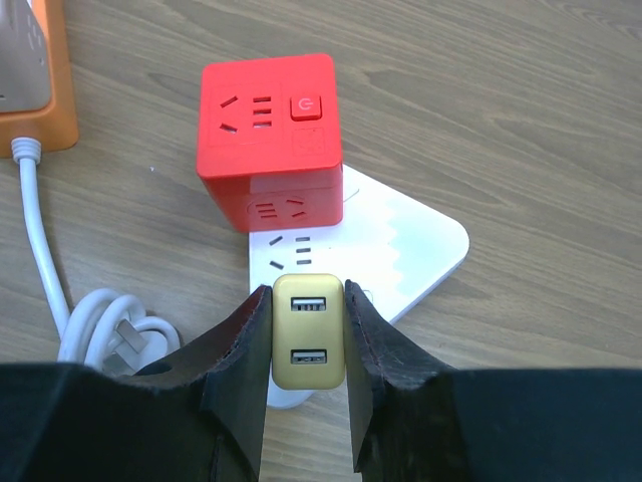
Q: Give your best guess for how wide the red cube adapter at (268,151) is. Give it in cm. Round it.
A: It measures about 5 centimeters.
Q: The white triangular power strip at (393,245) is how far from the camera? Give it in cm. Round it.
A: 20 centimeters.
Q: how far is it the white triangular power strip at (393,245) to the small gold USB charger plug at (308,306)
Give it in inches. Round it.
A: I get 3 inches.
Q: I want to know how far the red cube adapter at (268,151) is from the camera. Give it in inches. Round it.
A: About 6 inches.
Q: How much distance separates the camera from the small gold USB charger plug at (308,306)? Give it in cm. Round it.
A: I'd estimate 14 centimeters.
